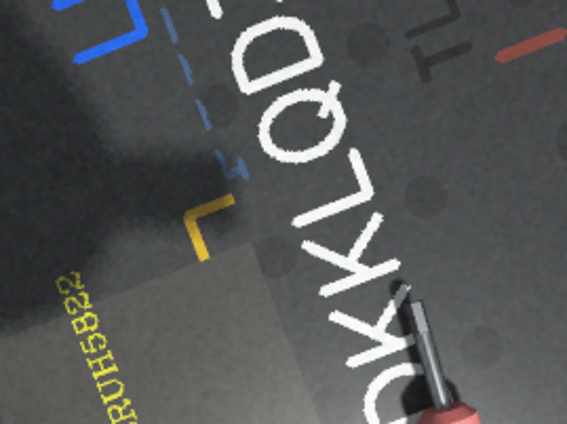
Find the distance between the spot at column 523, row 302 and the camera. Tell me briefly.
236 mm, roughly.
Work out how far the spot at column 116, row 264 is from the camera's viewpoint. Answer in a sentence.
The spot at column 116, row 264 sits about 227 mm away.
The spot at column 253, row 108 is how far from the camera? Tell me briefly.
Roughly 236 mm.
